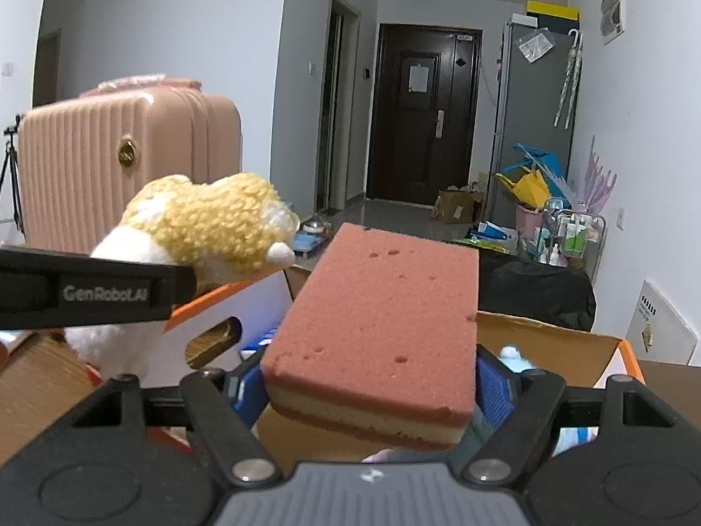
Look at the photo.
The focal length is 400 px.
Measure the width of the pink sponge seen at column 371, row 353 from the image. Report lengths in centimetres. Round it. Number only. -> 6
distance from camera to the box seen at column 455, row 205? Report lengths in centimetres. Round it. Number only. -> 401
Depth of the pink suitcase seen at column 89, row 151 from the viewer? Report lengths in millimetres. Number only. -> 323
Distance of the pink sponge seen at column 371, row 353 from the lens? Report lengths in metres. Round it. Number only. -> 0.12
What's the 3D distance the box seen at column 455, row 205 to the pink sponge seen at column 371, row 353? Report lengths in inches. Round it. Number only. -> 158
